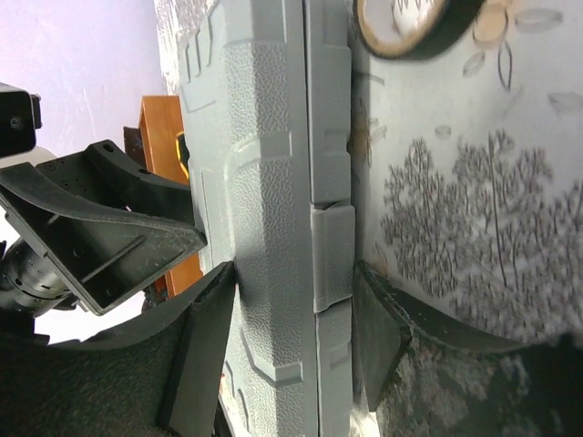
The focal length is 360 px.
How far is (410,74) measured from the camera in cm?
11.4

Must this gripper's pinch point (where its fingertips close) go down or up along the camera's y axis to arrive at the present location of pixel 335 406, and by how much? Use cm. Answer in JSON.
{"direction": "down", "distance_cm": 6.1}

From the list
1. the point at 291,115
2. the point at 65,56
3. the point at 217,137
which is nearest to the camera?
the point at 291,115

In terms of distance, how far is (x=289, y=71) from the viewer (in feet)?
0.376

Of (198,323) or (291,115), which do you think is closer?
(198,323)

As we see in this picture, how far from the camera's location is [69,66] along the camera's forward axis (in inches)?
21.63

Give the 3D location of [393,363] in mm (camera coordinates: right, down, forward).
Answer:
(21, 30, 77)

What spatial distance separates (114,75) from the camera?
0.579 metres

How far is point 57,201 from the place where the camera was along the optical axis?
19.9 centimetres

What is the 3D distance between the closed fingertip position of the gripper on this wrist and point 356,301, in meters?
0.037

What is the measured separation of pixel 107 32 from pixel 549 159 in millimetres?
655

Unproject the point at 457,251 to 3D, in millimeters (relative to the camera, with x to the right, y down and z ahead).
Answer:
(50, 9, 108)

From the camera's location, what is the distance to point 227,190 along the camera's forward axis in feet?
0.447

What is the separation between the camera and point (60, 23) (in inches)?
20.68

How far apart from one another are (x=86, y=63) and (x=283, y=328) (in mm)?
610

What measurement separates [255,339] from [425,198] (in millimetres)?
82

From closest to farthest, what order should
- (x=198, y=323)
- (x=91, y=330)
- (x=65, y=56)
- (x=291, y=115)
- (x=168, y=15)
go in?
(x=198, y=323)
(x=291, y=115)
(x=168, y=15)
(x=65, y=56)
(x=91, y=330)

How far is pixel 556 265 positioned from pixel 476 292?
2.5 cm

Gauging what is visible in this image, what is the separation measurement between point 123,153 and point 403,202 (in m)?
0.227

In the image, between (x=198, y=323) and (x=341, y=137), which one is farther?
(x=341, y=137)

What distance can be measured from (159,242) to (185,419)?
0.464 feet

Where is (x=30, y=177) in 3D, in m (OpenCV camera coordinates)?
(-0.153, -0.026, 0.204)

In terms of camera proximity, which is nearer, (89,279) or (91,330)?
(89,279)

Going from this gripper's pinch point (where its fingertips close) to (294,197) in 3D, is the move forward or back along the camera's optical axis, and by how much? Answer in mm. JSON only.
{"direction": "back", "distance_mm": 26}

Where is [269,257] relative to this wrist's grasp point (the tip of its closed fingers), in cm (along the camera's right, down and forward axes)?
(-0.8, -0.7, -2.6)

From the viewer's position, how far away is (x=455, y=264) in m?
0.109

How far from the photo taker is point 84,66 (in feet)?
1.827
